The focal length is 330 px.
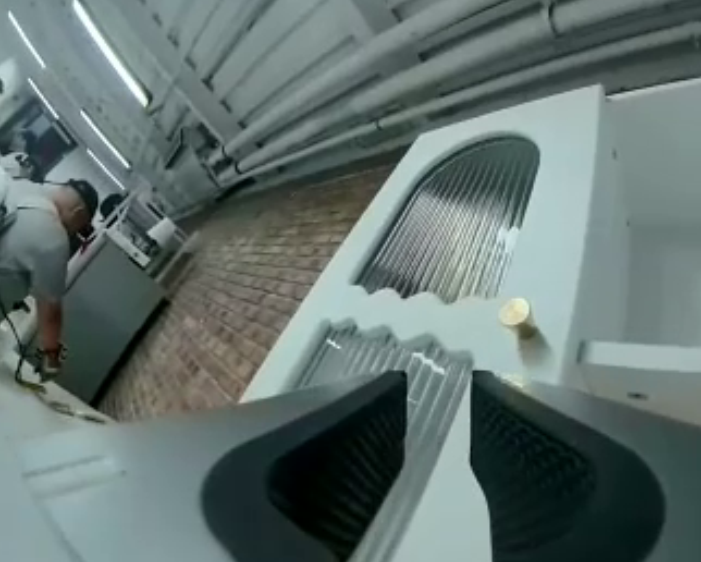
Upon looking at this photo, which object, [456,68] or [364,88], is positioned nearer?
[456,68]

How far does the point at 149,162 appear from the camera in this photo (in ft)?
14.861

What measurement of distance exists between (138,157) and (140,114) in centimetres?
117.7

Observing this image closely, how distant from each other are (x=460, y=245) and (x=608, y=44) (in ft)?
2.908

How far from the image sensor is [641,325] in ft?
1.054

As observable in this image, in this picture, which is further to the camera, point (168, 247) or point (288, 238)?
point (168, 247)

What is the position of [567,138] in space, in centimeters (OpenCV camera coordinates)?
(21.3, -13.9, 25.9)

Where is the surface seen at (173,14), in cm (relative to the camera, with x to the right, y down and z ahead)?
(-148.9, -191.0, 197.0)

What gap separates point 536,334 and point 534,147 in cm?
23.1

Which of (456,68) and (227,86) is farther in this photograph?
(227,86)

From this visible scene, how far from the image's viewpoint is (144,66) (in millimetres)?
2560

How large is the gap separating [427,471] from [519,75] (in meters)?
1.089

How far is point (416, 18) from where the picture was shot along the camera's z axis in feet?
2.751

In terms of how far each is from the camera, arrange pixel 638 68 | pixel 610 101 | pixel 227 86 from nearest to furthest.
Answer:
pixel 610 101 → pixel 638 68 → pixel 227 86

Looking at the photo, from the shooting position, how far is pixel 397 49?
0.972 metres

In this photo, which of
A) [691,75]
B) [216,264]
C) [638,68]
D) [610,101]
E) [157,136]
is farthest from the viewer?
[157,136]

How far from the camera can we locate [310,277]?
1.142 metres

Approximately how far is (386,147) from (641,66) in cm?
112.3

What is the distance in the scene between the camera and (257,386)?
0.357 metres

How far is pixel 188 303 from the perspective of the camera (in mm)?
1898

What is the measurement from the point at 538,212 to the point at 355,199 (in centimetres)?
113.8

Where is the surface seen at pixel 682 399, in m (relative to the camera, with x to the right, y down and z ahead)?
(0.210, 0.093, 0.148)

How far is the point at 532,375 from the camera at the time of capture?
0.555ft
